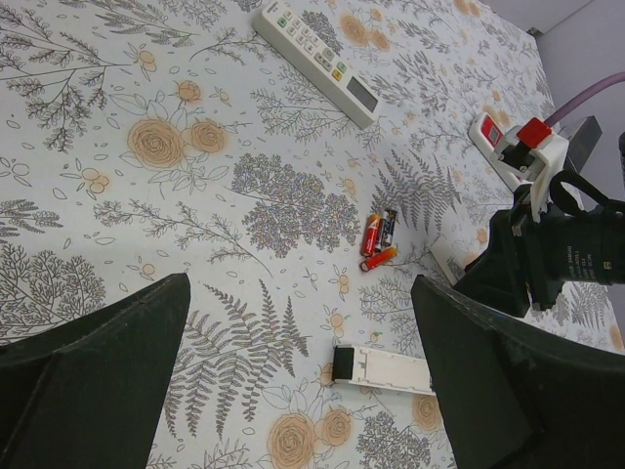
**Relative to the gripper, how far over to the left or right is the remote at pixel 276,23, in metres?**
Left: 0.026 metres.

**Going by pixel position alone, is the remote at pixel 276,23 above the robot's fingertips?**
Yes.

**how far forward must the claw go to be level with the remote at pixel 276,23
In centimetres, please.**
29.0 centimetres.

